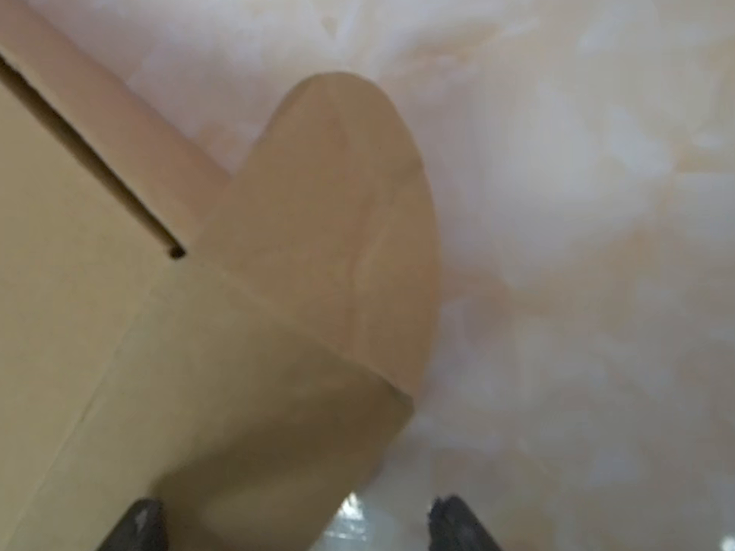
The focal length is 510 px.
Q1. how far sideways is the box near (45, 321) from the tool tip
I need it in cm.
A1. Left 4.6 cm.

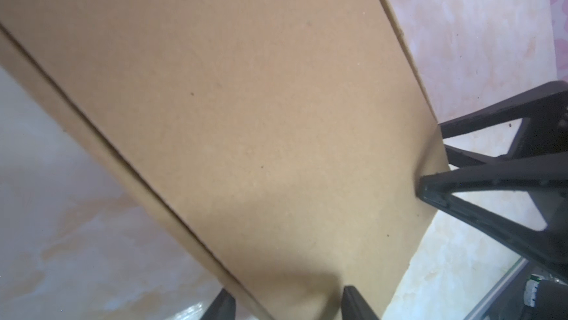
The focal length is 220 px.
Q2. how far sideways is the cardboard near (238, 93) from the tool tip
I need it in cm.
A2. Left 1.7 cm.

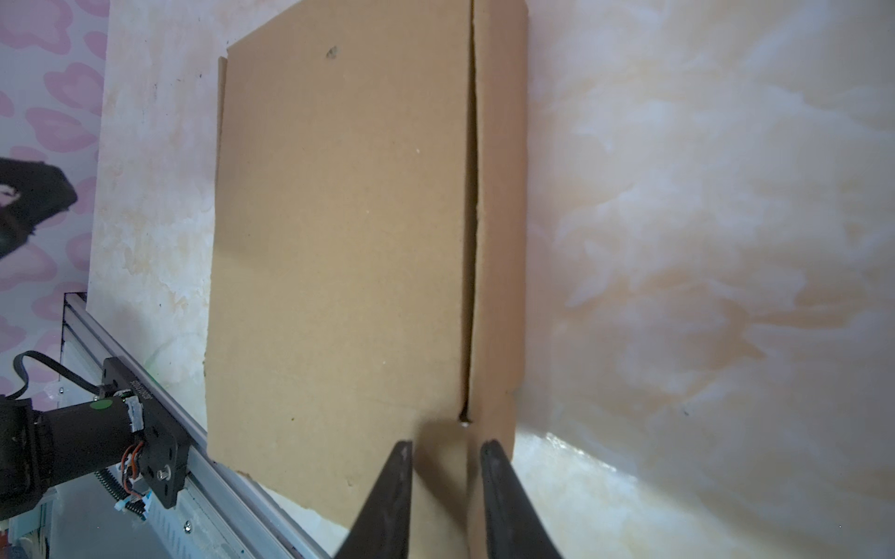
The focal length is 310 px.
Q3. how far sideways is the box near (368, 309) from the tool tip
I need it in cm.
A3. Left 2.5 cm.

